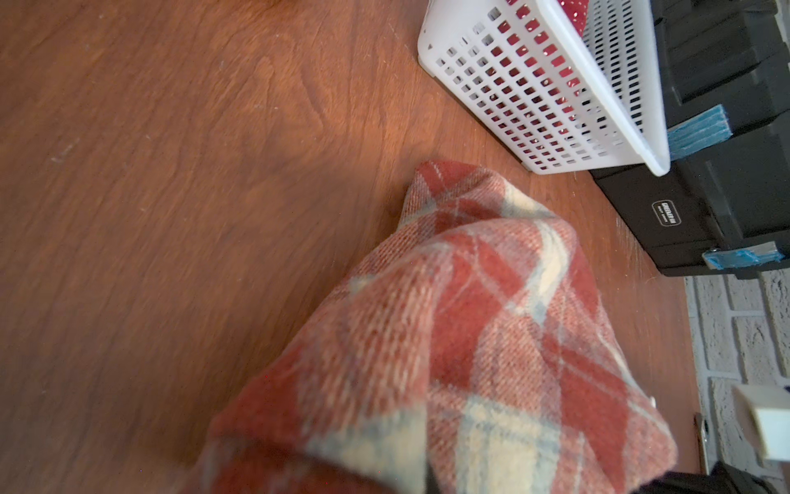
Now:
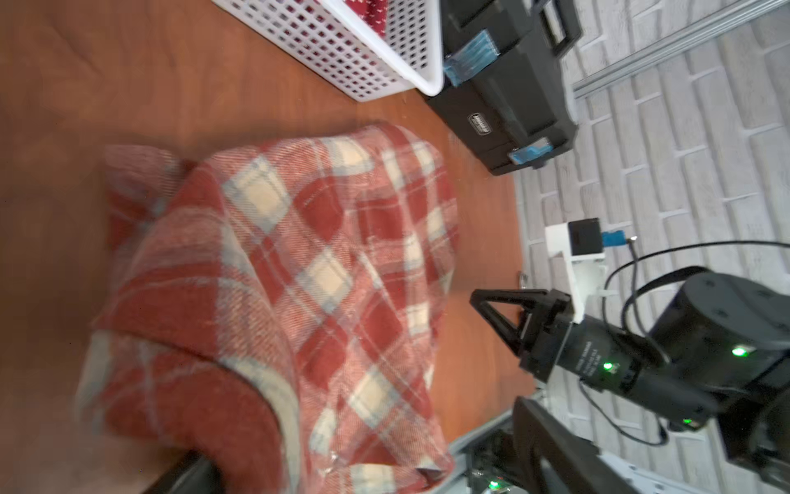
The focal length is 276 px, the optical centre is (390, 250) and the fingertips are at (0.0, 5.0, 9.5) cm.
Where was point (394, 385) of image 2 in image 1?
out of view
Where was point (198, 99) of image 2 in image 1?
[397, 154]
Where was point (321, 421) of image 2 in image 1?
out of view
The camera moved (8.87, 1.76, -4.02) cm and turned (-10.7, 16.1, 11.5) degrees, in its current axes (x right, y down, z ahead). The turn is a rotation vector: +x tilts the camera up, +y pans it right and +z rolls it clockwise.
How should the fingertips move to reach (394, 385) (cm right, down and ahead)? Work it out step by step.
Match in image 1: out of view, so can't triangulate
Estimated depth ~ 28.8 cm
Right of the camera ~ 0.4 cm
Down from the camera ~ 13.2 cm
Offset = (right, down, depth) - fingertips = (0.4, 13.2, 28.8) - (0.0, 5.0, 9.5) = (0.4, 8.2, 19.3) cm
Between the fingers? no
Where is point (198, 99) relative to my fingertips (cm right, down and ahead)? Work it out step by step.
Match in image 1: (397, 154)
Lens distortion: small
Corrected for the turn = (397, 154) rotated by (10.7, -16.1, -11.5) degrees = (287, 94)
Disparity in x = 287 - 198 = 89 px
Pixels from centre = 287 - 390 = -103 px
Depth = (focal length * move right - pixels from centre * move ahead) / disparity = (276 * 8.87 - (-103) * (-4.02)) / 89 = (2448.12 - 414.06) / 89 = 2034.06 / 89 = 22.9 cm
Right of the camera ~ -16.0 cm
Down from the camera ~ -11.8 cm
Offset = (right, down, depth) - fingertips = (-16.0, -11.8, 22.9) - (0.0, 5.0, 9.5) = (-16.0, -16.8, 13.4) cm
Between the fingers? no
